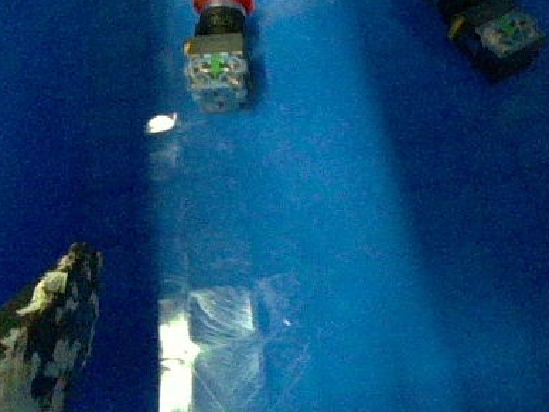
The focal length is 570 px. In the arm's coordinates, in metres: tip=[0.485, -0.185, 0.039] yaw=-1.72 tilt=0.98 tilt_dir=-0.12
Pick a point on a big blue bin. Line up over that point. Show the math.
Big blue bin: at (290, 261)
Where the gripper would land: (337, 345)
Gap right in the picture ≈ -0.021 m
Gap up in the picture ≈ 0.041 m
Picture right, in the arm's axes = (cos(yaw), sin(yaw)) = (cos(-1.72), sin(-1.72)) = (-0.149, -0.989)
Picture up, in the arm's axes = (-sin(yaw), cos(yaw)) = (0.989, -0.149)
Move = gap right × picture right + gap up × picture up = -0.021 × (-0.149, -0.989) + 0.041 × (0.989, -0.149) = (0.044, 0.015) m
Target = tip + move = (0.485, -0.185) + (0.044, 0.015) = (0.529, -0.170) m
Distance to move = √(0.044² + 0.015²) = 0.046 m
Already lined up (within 0.02 m)? 0.046 ≥ 0.02, so no
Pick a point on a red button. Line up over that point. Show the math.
Red button: at (221, 46)
Where the gripper would land: (337, 345)
Gap right in the picture ≈ -0.056 m
Gap up in the picture ≈ 0.163 m
Picture right, in the arm's axes = (cos(yaw), sin(yaw)) = (cos(-1.72), sin(-1.72)) = (-0.149, -0.989)
Picture up, in the arm's axes = (-sin(yaw), cos(yaw)) = (0.989, -0.149)
Move = gap right × picture right + gap up × picture up = -0.056 × (-0.149, -0.989) + 0.163 × (0.989, -0.149) = (0.170, 0.031) m
Target = tip + move = (0.485, -0.185) + (0.170, 0.031) = (0.655, -0.154) m
Distance to move = √(0.170² + 0.031²) = 0.173 m
Already lined up (within 0.02 m)? 0.173 ≥ 0.02, so no
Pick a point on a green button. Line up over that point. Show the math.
Green button: at (481, 16)
Where the gripper would land: (337, 345)
Gap right in the picture ≈ 0.096 m
Gap up in the picture ≈ 0.179 m
Picture right, in the arm's axes = (cos(yaw), sin(yaw)) = (cos(-1.72), sin(-1.72)) = (-0.149, -0.989)
Picture up, in the arm's axes = (-sin(yaw), cos(yaw)) = (0.989, -0.149)
Move = gap right × picture right + gap up × picture up = 0.096 × (-0.149, -0.989) + 0.179 × (0.989, -0.149) = (0.163, -0.122) m
Target = tip + move = (0.485, -0.185) + (0.163, -0.122) = (0.648, -0.307) m
Distance to move = √(0.163² + (-0.122)²) = 0.204 m
Already lined up (within 0.02 m)? 0.204 ≥ 0.02, so no
